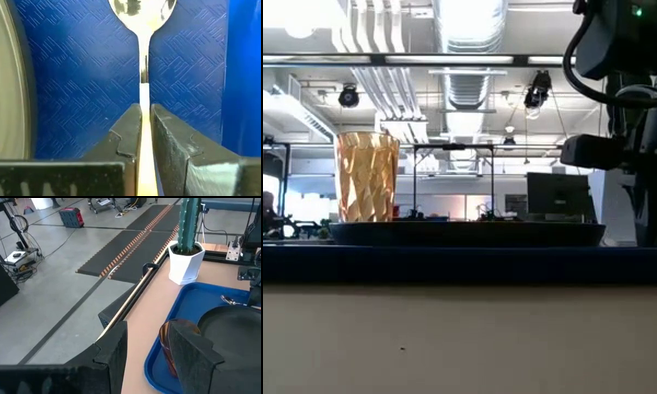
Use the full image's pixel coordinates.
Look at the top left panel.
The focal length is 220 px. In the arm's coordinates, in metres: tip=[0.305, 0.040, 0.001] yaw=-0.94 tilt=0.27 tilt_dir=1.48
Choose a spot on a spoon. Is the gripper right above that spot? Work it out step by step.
Spoon: at (141, 1)
Where the gripper would land: (152, 109)
Error right in the image ≈ -0.006 m
Error up in the image ≈ 0.056 m
Image right, in the arm's axes = (cos(yaw), sin(yaw)) = (cos(-0.94), sin(-0.94)) = (0.590, -0.808)
Image up, in the arm's axes = (-sin(yaw), cos(yaw)) = (0.808, 0.590)
Move = error right * image right + error up * image up = -0.006 * (0.590, -0.808) + 0.056 * (0.808, 0.590) = (0.042, 0.038) m
Goal = tip + move = (0.305, 0.040) + (0.042, 0.038) = (0.347, 0.078) m
Distance to move = sqrt(0.042^2 + 0.038^2) = 0.057 m
Lined up (within 0.02 m)? 0.057 >= 0.02, so no
